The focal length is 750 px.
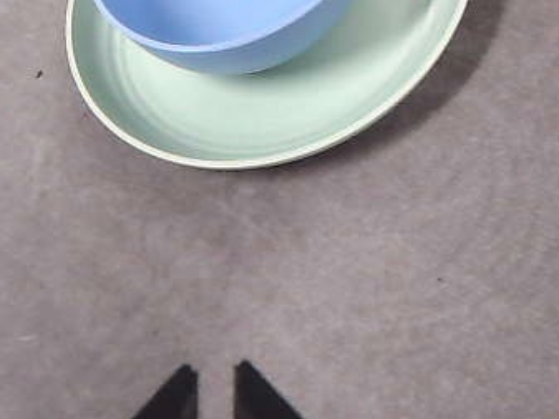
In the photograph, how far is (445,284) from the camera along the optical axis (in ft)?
1.010

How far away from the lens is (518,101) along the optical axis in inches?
13.03

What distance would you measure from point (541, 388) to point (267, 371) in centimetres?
10.4

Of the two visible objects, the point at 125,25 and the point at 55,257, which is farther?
the point at 55,257

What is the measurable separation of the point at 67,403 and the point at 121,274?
6.2 centimetres

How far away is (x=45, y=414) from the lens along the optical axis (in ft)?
1.069

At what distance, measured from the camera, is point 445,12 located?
336 millimetres

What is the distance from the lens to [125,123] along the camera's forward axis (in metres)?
0.349

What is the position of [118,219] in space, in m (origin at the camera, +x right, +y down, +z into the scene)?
(-0.078, 0.005, 0.356)

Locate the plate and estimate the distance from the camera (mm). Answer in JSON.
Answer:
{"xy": [398, 32], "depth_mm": 350}

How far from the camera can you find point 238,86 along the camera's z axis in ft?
1.187

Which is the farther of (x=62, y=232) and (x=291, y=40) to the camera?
(x=62, y=232)

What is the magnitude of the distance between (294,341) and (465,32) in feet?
0.529

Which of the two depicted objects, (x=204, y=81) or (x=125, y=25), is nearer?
(x=125, y=25)

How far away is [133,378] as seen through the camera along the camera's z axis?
323 millimetres

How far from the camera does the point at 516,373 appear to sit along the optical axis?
0.290 metres

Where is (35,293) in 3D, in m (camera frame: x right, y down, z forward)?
(-0.117, 0.041, 0.351)

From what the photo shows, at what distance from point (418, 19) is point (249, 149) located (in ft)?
0.320
